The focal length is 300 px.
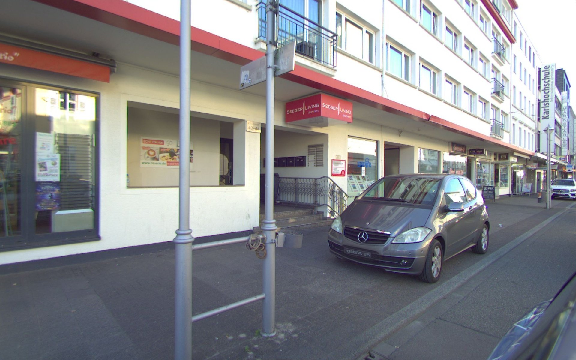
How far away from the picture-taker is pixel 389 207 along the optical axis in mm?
4818

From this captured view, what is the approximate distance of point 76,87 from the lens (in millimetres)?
4795

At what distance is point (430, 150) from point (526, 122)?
833 inches

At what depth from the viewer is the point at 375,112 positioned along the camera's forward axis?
9.34 m

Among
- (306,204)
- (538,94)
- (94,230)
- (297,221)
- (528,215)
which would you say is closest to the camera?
(94,230)

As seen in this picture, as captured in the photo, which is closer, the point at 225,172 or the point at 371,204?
the point at 371,204

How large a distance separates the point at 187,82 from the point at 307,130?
6657mm

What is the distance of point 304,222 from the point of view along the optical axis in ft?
27.5

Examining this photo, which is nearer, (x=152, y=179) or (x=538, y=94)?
(x=152, y=179)

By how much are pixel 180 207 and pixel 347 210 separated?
328cm

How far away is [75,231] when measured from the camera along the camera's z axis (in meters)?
4.81

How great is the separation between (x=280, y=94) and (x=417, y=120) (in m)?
9.30

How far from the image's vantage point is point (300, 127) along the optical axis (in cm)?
822

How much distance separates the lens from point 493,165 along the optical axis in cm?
2117

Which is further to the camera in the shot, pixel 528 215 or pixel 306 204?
pixel 528 215

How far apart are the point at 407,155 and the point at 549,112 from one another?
33497 millimetres

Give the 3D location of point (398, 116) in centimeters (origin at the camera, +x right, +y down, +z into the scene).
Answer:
(381, -192, 987)

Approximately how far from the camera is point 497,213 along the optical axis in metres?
12.6

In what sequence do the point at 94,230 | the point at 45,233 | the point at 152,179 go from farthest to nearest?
the point at 152,179 → the point at 94,230 → the point at 45,233

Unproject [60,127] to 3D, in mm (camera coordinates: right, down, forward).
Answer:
(-3602, -753, 4790)

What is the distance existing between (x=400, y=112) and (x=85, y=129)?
8064 millimetres

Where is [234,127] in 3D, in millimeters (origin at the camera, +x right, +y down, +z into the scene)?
(-1209, -1163, 7284)

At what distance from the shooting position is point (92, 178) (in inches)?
201
